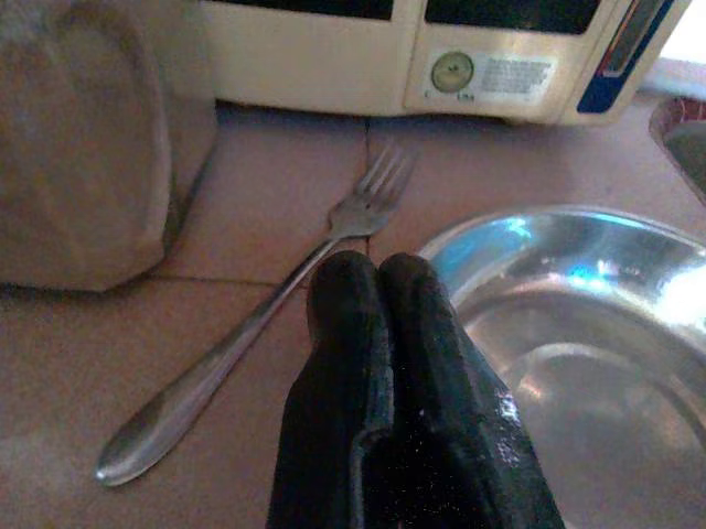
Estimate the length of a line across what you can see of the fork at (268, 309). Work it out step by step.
Real size ≈ 18.7 cm
Endpoints: (104, 484), (412, 157)
Size in pixels = √((412 − 104)² + (484 − 157)²) = 449 px
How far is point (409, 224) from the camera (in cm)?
20.0
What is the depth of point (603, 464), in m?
0.148
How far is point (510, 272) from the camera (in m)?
0.185
